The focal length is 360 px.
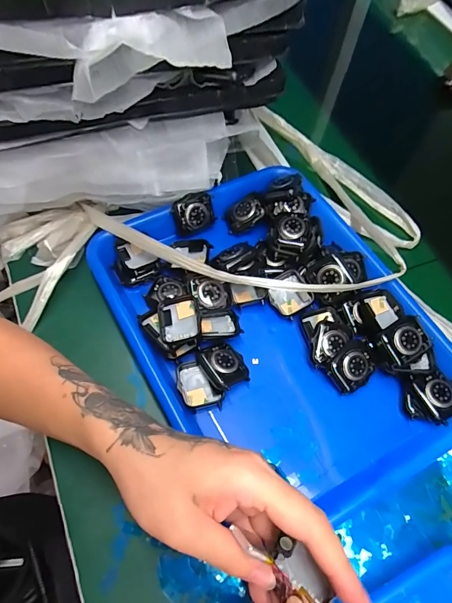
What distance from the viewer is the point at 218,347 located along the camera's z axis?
32.4 cm

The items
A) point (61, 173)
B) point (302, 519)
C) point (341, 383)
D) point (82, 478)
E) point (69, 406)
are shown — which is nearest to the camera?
point (302, 519)

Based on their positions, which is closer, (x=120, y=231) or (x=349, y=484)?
(x=349, y=484)

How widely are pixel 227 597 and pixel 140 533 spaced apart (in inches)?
3.14

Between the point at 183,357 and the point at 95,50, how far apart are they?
223 millimetres

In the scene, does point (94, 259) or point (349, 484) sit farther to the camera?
point (94, 259)

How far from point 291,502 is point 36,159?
335mm

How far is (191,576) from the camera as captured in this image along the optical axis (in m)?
0.237

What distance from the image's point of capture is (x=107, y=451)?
0.650 ft

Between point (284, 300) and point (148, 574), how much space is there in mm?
266

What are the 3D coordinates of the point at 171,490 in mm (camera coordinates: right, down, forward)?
(-29, 100, 175)

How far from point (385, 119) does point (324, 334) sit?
1124mm

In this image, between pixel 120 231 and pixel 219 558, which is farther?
pixel 120 231

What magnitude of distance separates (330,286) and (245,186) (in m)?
0.157

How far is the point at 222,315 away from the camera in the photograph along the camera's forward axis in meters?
0.351

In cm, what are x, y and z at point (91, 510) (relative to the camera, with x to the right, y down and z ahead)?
(-10.7, 16.6, 26.0)

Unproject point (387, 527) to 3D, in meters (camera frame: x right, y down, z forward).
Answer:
(0.128, 0.179, 0.260)

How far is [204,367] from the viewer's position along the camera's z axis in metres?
0.308

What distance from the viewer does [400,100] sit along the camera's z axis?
3.723 feet

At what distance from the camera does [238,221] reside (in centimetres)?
40.6

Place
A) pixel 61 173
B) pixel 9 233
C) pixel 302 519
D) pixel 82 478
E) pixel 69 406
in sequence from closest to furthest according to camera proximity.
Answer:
pixel 302 519 < pixel 69 406 < pixel 82 478 < pixel 61 173 < pixel 9 233

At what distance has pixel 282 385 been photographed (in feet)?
1.060

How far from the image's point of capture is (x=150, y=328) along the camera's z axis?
0.325 meters
